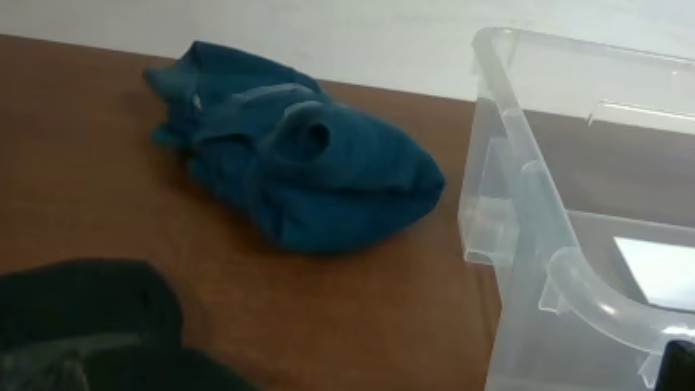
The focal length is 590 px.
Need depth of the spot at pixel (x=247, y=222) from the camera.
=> 408 mm
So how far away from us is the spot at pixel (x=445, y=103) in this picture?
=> 618 mm
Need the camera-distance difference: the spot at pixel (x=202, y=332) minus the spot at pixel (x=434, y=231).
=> -102 mm
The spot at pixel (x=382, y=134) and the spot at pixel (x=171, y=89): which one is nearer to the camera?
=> The spot at pixel (x=382, y=134)
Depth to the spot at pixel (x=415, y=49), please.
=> 604 mm
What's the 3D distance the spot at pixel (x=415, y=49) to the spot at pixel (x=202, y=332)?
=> 390 mm
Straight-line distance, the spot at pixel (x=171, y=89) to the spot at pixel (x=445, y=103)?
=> 291 mm
